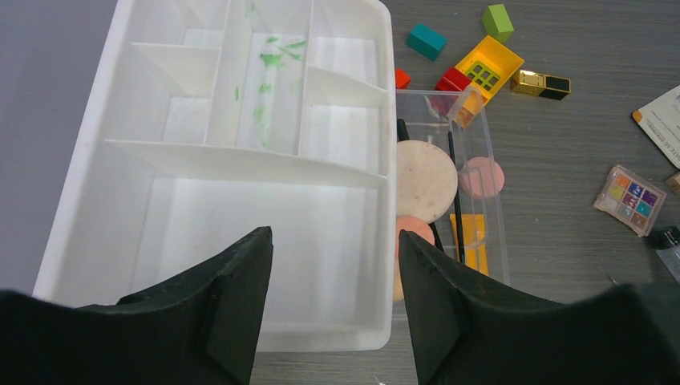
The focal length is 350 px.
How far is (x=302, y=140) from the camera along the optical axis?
23.3cm

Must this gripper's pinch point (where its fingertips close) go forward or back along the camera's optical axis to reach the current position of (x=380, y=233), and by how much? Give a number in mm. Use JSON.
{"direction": "forward", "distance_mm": 64}

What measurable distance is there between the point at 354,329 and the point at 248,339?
0.307 feet

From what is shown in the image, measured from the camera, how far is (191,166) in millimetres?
216

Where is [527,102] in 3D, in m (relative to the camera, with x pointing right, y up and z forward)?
(0.271, 0.134, 0.498)

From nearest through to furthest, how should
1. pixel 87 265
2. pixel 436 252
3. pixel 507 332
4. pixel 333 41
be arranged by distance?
pixel 507 332 < pixel 436 252 < pixel 87 265 < pixel 333 41

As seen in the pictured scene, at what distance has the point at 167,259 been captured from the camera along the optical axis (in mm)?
216

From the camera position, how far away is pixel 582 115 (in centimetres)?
49.4

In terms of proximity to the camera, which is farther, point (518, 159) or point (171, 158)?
point (518, 159)

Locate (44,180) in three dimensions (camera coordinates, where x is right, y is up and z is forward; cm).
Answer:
(-34.2, 1.6, 39.6)

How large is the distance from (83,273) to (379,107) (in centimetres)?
20.6

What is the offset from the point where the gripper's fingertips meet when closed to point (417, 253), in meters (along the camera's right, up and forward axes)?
(0.027, -0.001, -0.037)

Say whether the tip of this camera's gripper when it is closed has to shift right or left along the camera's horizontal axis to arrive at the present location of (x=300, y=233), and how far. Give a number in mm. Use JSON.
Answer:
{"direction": "left", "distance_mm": 23}

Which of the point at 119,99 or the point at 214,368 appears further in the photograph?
the point at 119,99

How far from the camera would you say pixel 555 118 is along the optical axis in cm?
49.2

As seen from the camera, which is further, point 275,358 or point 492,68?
point 492,68

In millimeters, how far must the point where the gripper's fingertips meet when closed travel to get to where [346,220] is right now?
80

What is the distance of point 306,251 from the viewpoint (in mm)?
221

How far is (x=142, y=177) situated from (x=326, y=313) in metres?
0.144

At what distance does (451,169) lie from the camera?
1.134 feet

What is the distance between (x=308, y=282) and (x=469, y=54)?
0.424 meters

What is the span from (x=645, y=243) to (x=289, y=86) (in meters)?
0.493

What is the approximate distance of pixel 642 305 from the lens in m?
0.034

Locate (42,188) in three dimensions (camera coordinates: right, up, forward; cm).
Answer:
(-34.2, 0.7, 39.4)

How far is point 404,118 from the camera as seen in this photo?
481mm

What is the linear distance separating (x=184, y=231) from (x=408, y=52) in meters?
0.428

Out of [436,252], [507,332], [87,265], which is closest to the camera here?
[507,332]
